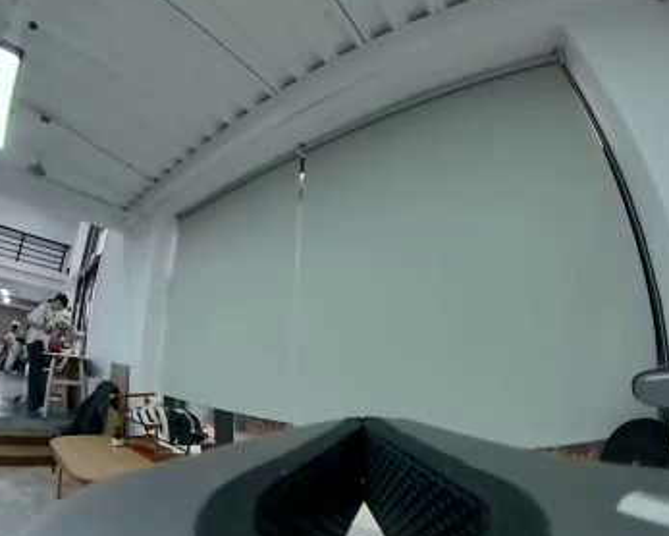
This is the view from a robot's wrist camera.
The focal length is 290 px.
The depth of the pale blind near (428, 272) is 132.7cm.
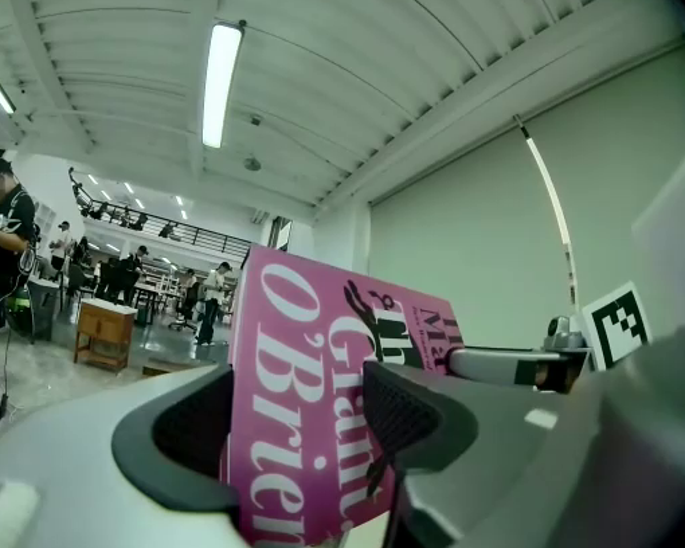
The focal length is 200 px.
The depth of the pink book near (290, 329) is 9.4cm.
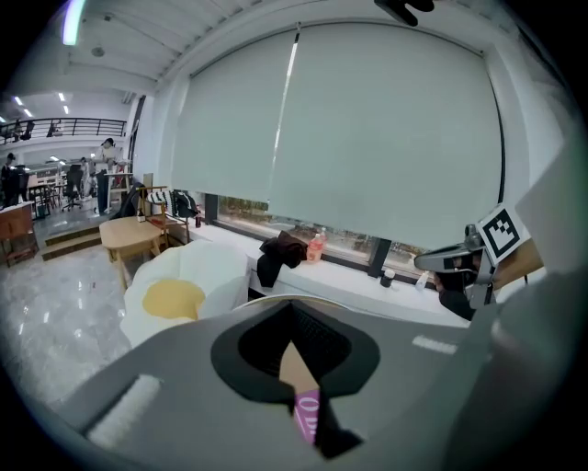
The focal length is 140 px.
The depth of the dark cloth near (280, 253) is 86.1cm.
